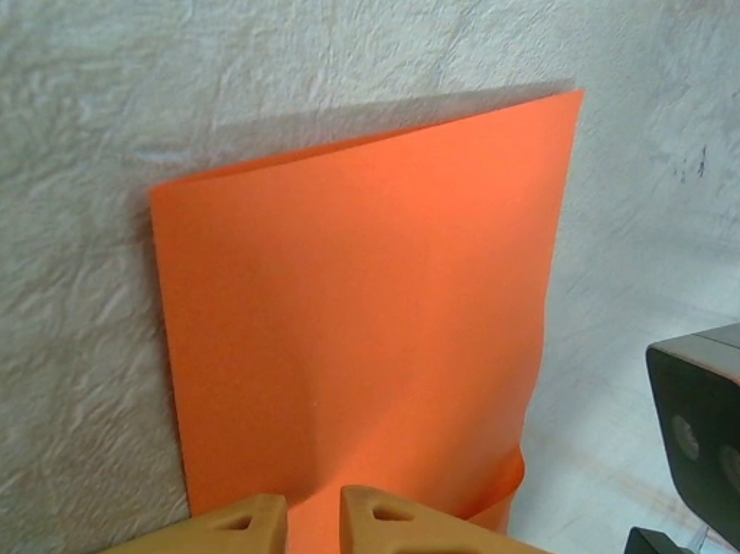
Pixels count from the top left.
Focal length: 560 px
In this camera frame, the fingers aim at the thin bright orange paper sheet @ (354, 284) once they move up.
